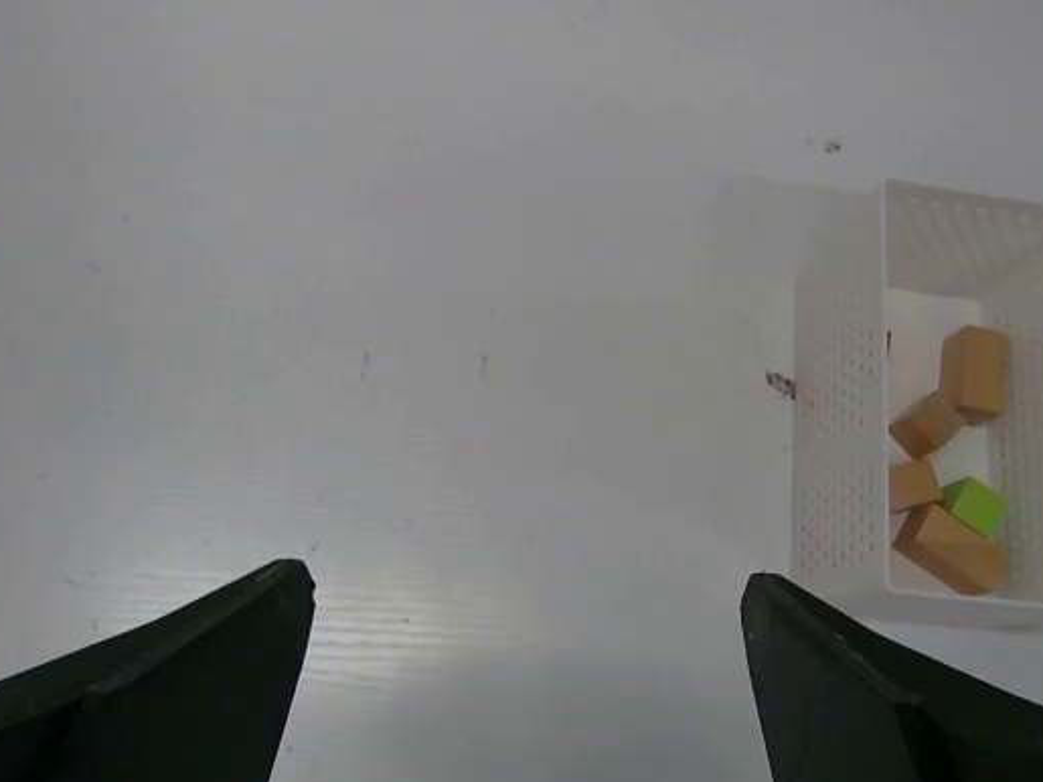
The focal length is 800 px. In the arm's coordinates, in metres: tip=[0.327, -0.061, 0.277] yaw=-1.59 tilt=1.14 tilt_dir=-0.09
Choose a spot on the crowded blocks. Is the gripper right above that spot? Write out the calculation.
Crowded blocks: pixel (952, 550)
Where the gripper would land: (472, 657)
Error right in the image ~ 0.250 m
Error up in the image ~ 0.056 m
Image right, in the arm's axes = (cos(yaw), sin(yaw)) = (cos(-1.59), sin(-1.59)) = (-0.019, -1.000)
Image up, in the arm's axes = (-sin(yaw), cos(yaw)) = (1.000, -0.019)
Move = error right * image right + error up * image up = 0.250 * (-0.019, -1.000) + 0.056 * (1.000, -0.019) = (0.051, -0.251) m
Target = tip + move = (0.327, -0.061) + (0.051, -0.251) = (0.378, -0.312) m
Length of the move = sqrt(0.051**2 + (-0.251)**2) = 0.256 m
Lined up (within 0.02 m)? 0.256 >= 0.02, so no
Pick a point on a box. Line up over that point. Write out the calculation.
Box: pixel (839, 406)
Where the gripper would land: (472, 657)
Error right in the image ~ 0.180 m
Error up in the image ~ 0.123 m
Image right, in the arm's axes = (cos(yaw), sin(yaw)) = (cos(-1.59), sin(-1.59)) = (-0.019, -1.000)
Image up, in the arm's axes = (-sin(yaw), cos(yaw)) = (1.000, -0.019)
Move = error right * image right + error up * image up = 0.180 * (-0.019, -1.000) + 0.123 * (1.000, -0.019) = (0.120, -0.182) m
Target = tip + move = (0.327, -0.061) + (0.120, -0.182) = (0.447, -0.243) m
Length of the move = sqrt(0.120**2 + (-0.182)**2) = 0.218 m
Lined up before moving (within 0.02 m)? 0.218 >= 0.02, so no
